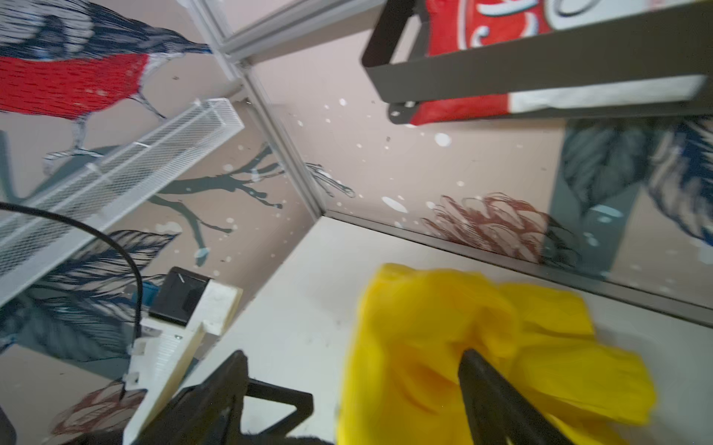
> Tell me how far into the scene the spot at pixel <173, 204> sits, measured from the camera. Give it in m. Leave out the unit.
0.496
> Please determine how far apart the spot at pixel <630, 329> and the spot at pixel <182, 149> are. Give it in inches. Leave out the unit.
28.3
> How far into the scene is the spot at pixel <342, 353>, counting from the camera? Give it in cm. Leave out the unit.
42.8
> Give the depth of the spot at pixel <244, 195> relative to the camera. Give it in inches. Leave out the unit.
23.6
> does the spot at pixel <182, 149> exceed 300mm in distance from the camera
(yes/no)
Yes
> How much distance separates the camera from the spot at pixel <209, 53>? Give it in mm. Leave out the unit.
490
